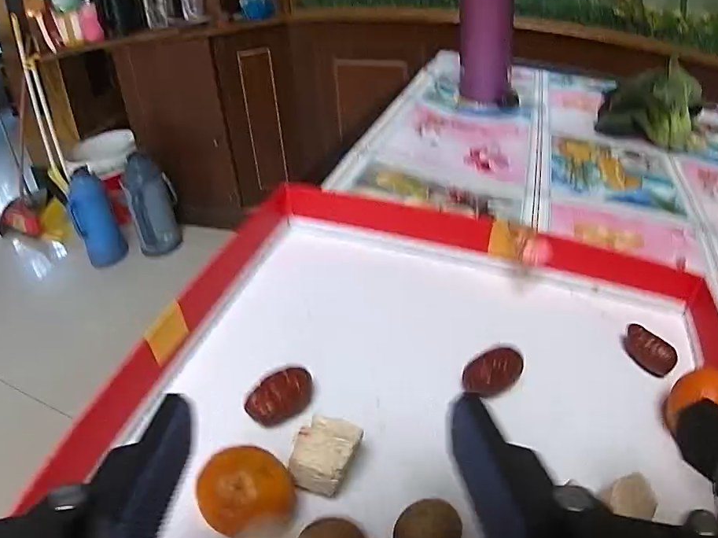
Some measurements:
farther item, the red-rimmed white tray vs the purple flask - the purple flask
camera range to the beige block - 15.7 centimetres
the purple flask at x=486, y=6–the beige block at x=325, y=455 distance - 49.1 centimetres
the beige block span across - 2.2 centimetres
